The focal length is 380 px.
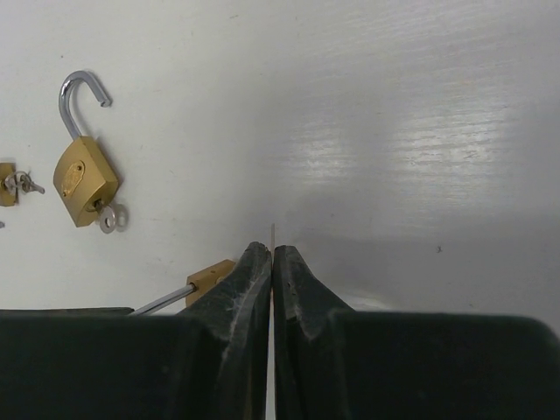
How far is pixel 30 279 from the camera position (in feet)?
1.063

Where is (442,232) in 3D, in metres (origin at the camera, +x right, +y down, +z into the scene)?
(0.061, 0.008, 0.141)

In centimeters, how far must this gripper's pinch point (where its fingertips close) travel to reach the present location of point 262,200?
4.0

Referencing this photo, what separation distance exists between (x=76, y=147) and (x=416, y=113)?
0.206 meters

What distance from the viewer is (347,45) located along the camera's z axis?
0.497 ft

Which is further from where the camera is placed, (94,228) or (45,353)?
(94,228)

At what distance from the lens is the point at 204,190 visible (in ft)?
0.664

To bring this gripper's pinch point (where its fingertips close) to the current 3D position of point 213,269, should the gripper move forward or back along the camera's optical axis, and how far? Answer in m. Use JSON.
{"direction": "forward", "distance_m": 0.035}

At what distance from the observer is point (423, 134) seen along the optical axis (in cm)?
14.0

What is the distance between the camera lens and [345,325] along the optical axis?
0.128ft

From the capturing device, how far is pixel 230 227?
0.195 metres

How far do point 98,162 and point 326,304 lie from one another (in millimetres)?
200

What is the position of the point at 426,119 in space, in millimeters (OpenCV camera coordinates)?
(54, -33, 139)

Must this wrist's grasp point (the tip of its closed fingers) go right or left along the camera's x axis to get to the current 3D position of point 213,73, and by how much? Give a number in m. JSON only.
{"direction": "left", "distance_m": 0.030}

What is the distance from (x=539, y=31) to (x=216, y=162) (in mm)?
142

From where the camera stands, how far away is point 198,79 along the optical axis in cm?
19.6

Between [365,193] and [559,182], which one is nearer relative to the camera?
[559,182]

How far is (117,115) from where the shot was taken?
9.25 inches

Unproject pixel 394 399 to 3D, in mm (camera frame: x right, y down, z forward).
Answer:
(9, 15, 30)

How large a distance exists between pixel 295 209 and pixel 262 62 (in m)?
0.070

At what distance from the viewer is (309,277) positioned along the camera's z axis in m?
0.105

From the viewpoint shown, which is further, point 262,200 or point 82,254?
point 82,254

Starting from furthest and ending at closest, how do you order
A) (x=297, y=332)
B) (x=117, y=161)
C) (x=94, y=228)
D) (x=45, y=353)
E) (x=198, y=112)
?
(x=94, y=228)
(x=117, y=161)
(x=198, y=112)
(x=297, y=332)
(x=45, y=353)

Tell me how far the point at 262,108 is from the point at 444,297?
0.113 metres

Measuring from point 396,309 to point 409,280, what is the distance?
0.045ft

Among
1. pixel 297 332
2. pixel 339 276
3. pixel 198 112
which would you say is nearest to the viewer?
pixel 297 332

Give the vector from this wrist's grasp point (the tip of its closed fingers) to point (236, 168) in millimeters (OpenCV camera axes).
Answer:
(-19, -38, 40)
